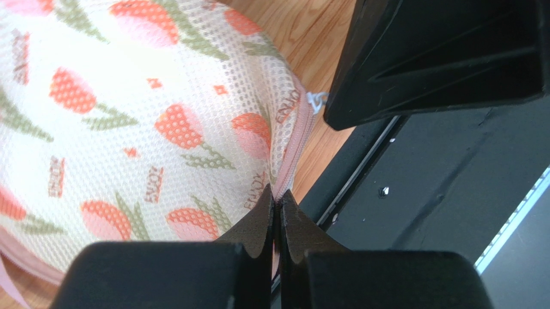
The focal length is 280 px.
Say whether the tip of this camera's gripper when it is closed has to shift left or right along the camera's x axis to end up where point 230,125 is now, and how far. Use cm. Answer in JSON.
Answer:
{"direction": "left", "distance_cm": 2.6}

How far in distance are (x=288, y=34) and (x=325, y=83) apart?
4.2 centimetres

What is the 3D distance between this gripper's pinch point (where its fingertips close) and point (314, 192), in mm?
65

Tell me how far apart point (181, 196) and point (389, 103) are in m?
0.118

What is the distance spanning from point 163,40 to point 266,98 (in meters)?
0.066

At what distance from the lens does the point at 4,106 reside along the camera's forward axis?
15.7cm

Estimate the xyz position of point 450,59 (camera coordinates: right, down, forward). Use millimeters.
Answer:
(55, -31, 88)

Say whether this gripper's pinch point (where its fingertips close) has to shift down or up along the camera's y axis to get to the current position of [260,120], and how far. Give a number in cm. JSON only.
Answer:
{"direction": "up", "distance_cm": 3.9}

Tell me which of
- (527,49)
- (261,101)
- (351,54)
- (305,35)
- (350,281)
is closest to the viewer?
(350,281)

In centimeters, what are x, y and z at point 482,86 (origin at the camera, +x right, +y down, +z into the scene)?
(7.2, -2.5, 9.8)

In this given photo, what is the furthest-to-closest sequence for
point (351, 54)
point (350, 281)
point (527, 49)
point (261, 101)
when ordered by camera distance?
point (261, 101) → point (351, 54) → point (527, 49) → point (350, 281)

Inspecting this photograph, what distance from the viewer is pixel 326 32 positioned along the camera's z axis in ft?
0.637

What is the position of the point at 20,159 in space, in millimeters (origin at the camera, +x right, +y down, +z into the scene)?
(-148, 1, 158)

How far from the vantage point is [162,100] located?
155mm

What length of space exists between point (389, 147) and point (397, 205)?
45mm

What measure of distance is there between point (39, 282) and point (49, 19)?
0.166 metres

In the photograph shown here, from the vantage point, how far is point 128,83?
15.6 cm

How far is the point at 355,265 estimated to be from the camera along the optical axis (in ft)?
0.106

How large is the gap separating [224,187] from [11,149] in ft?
0.404

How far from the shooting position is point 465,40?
0.086m

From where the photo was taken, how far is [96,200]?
0.159 metres

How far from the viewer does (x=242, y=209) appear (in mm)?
156

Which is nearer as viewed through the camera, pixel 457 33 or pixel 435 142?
pixel 457 33

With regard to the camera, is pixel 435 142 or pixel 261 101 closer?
pixel 261 101

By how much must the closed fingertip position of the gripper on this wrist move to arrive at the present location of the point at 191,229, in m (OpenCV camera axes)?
(-0.049, 0.022, 0.008)

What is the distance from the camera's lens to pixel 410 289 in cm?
3.1

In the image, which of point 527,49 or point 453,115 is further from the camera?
point 453,115
